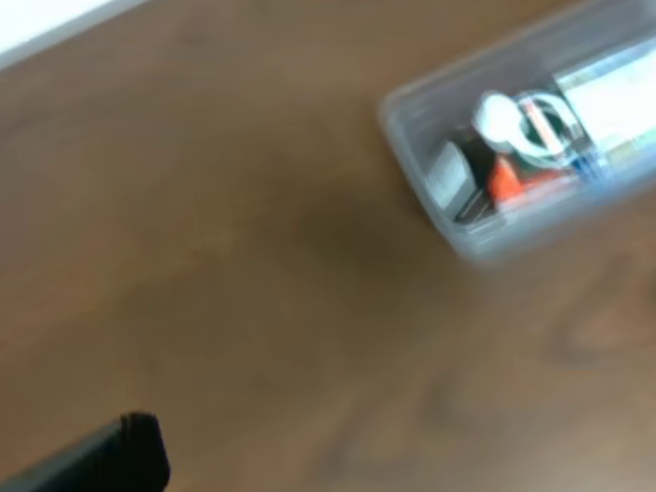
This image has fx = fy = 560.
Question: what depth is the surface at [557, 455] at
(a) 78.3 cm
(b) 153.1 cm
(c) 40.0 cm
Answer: (c)

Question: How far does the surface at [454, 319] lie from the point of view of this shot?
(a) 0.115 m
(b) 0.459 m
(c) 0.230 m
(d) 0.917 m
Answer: (b)

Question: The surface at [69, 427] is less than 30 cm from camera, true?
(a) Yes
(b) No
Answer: (b)

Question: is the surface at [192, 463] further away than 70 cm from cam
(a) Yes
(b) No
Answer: (b)

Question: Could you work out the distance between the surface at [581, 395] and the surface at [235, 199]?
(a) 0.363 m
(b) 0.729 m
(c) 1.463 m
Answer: (a)

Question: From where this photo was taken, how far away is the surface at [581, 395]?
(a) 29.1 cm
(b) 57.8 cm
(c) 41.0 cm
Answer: (c)

